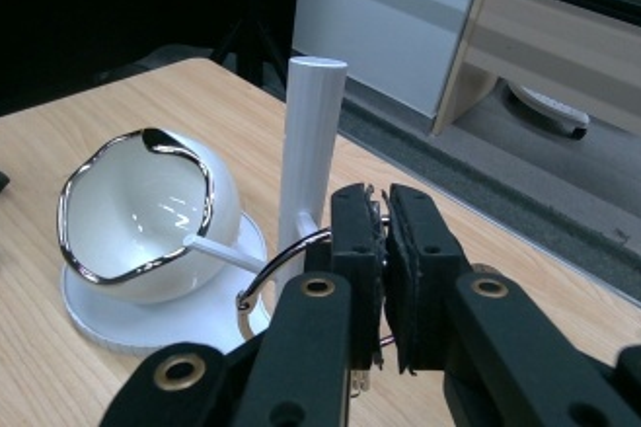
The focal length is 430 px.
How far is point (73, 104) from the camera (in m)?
0.539
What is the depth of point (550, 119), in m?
1.924
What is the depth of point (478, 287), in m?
0.070
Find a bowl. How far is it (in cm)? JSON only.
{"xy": [150, 194], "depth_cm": 36.6}
